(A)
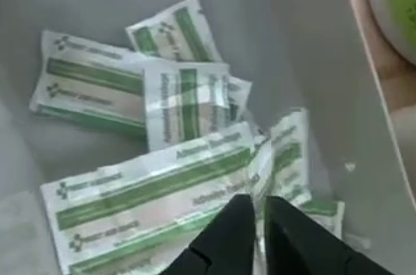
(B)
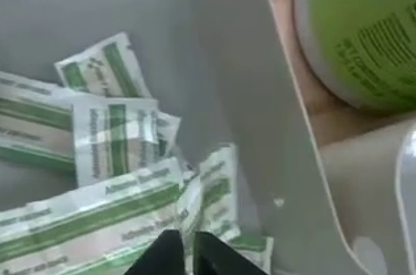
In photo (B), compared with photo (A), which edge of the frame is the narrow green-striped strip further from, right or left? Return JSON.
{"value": "right"}

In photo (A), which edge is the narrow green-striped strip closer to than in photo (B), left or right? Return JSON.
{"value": "right"}

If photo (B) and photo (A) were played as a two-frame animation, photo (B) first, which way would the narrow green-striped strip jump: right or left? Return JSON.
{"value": "right"}

